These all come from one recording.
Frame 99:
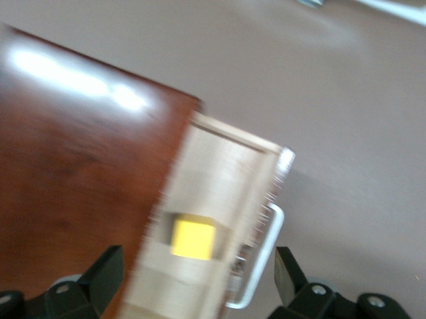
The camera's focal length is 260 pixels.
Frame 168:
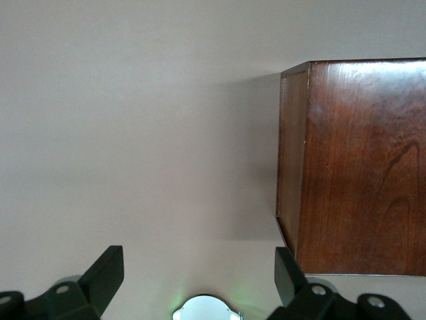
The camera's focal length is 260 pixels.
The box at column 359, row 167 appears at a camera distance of 0.386 metres.
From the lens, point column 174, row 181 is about 0.636 metres away.
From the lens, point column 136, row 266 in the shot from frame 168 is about 0.705 metres away.
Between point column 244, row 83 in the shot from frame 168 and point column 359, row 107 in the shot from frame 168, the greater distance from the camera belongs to point column 244, row 83 in the shot from frame 168.
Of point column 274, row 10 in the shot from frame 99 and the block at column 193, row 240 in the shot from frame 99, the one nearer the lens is the block at column 193, row 240 in the shot from frame 99.
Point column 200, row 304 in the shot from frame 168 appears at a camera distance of 0.692 metres.
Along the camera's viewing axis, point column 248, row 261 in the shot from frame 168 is 0.680 metres out.
